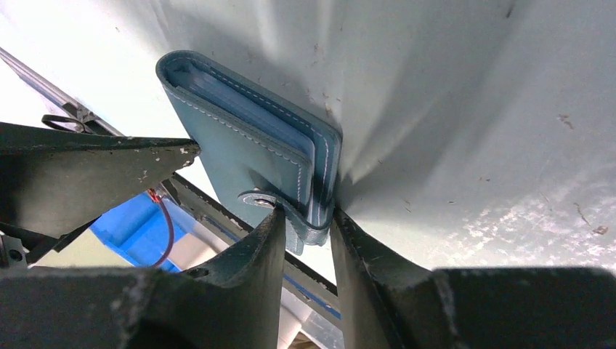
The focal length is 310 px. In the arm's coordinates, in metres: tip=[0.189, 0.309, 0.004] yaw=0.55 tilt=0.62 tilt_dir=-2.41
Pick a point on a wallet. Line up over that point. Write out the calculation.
Wallet: pixel (270, 147)
Spot straight below the gripper: (309, 211)
Error right in the image ≈ -0.008 m
Error up in the image ≈ 0.053 m
Image right, in the arm's axes = (cos(yaw), sin(yaw)) = (cos(0.55), sin(0.55)) = (0.853, 0.523)
Image up, in the arm's axes = (-sin(yaw), cos(yaw)) = (-0.523, 0.853)
Move = error right × image right + error up × image up = -0.008 × (0.853, 0.523) + 0.053 × (-0.523, 0.853) = (-0.035, 0.041) m
Goal = tip + move = (0.189, 0.309) + (-0.035, 0.041) = (0.154, 0.350) m
Length of the move = √((-0.035)² + 0.041²) = 0.054 m
Lined up before the move (within 0.02 m)? 0.054 ≥ 0.02, so no
